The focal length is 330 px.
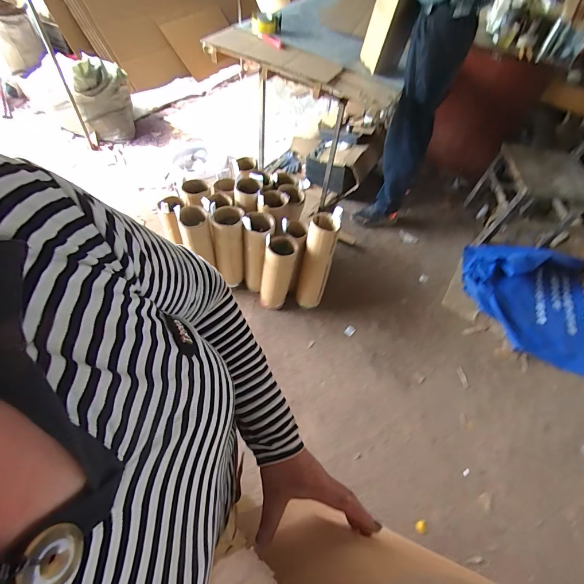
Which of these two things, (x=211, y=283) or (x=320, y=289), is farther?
(x=320, y=289)

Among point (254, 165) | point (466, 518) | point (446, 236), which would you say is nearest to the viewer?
point (466, 518)

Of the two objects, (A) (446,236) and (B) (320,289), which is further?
(A) (446,236)

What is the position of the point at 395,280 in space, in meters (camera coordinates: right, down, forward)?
(0.567, -0.064, 1.808)

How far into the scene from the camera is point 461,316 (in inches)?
67.88

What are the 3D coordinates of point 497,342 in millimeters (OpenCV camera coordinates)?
(1035, 256, 1666)

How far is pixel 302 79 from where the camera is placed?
1.525 meters

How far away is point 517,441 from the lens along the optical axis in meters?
1.412

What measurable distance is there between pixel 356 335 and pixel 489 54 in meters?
1.717

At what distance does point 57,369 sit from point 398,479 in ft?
4.602

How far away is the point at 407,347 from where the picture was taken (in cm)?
160.4

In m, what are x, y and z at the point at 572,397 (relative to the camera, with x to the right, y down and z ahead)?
(1.307, 0.490, 1.536)

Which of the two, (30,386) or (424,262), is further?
(424,262)

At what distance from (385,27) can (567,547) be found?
2.254 meters

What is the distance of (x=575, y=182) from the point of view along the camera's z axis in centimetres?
173.7

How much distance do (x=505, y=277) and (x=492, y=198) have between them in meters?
0.638

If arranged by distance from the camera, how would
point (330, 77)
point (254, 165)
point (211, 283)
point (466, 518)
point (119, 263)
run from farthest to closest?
point (254, 165) → point (330, 77) → point (466, 518) → point (211, 283) → point (119, 263)

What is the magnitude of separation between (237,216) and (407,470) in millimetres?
1239

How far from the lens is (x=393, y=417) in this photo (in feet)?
4.628

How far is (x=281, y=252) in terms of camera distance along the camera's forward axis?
1345 mm

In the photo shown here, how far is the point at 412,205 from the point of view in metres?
2.090

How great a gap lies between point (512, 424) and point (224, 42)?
85.62 inches

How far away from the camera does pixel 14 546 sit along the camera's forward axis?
0.159 metres
